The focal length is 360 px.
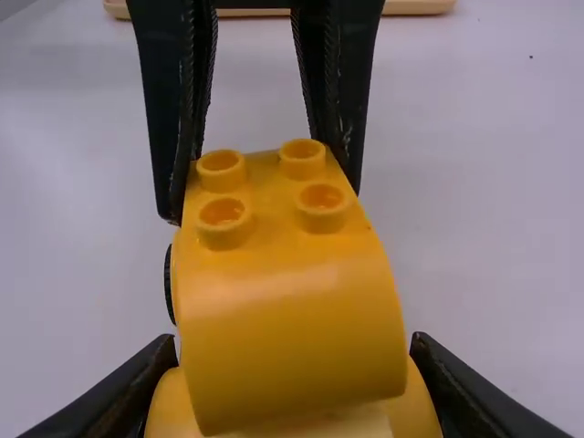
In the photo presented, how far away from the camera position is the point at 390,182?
0.560 ft

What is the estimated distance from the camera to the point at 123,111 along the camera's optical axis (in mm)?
227

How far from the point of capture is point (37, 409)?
9.8 centimetres

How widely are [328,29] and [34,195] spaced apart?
160mm

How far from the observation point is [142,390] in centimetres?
7.3

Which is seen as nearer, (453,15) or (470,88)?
(470,88)

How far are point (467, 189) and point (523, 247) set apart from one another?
3.8 centimetres

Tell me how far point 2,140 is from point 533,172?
0.29 meters

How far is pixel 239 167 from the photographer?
0.239 ft

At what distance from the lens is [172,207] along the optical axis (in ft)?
0.25

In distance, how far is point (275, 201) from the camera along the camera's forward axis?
2.73 inches

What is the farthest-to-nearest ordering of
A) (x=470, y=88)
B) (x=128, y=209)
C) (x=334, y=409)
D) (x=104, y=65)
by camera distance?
(x=104, y=65) > (x=470, y=88) > (x=128, y=209) > (x=334, y=409)

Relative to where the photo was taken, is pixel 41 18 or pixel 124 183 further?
pixel 41 18

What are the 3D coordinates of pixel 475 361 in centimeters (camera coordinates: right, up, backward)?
(5.5, -4.2, -10.7)

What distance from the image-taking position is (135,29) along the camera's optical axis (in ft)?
0.23

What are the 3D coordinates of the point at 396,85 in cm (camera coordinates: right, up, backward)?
(7.3, 9.8, -25.2)

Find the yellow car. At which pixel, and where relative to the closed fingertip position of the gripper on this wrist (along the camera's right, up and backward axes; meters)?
(282, 283), offset (-0.002, 0.025, 0.039)

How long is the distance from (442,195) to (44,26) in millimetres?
425
